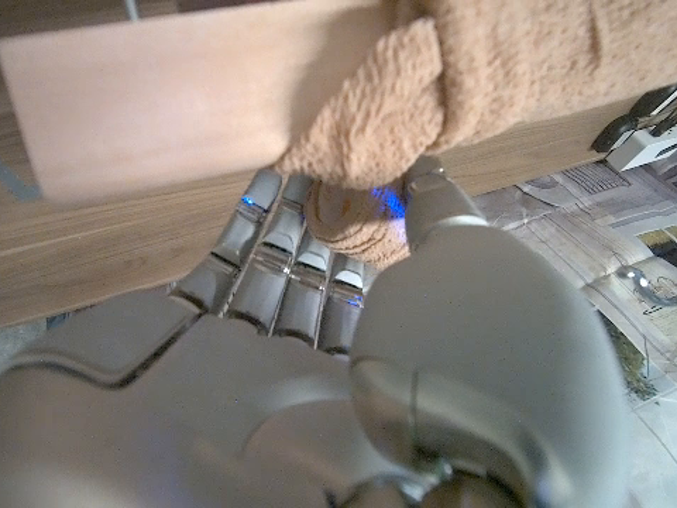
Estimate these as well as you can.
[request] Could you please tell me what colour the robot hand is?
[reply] Silver-grey
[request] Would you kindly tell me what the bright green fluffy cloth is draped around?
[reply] The cloth is tan, not green; it's around a pale bar.
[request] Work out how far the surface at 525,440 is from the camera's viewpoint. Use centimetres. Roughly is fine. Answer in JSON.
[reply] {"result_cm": 5}
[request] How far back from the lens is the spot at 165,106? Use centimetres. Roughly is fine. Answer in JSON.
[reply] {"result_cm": 8}
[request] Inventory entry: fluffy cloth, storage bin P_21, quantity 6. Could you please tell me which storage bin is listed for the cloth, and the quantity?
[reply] The cloth is listed in storage bin P_21, with a quantity of 6.
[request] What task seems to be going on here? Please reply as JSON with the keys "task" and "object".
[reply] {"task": "handling a cloth draped around a pale bar", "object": "tan fluffy cloth"}
